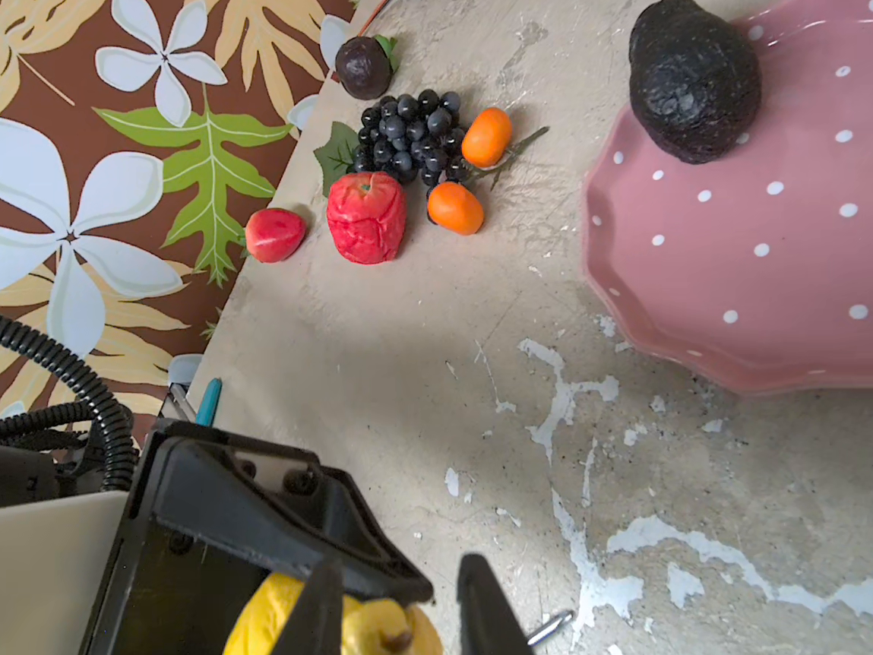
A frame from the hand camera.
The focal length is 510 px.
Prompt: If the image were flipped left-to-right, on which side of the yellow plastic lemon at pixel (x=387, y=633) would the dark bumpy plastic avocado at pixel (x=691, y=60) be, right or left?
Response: left

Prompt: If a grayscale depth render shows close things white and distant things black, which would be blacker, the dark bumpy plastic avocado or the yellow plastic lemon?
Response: the dark bumpy plastic avocado

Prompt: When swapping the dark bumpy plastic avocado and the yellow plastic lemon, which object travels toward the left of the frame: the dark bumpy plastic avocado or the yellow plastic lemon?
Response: the dark bumpy plastic avocado

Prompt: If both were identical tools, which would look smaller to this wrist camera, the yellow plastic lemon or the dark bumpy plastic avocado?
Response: the dark bumpy plastic avocado

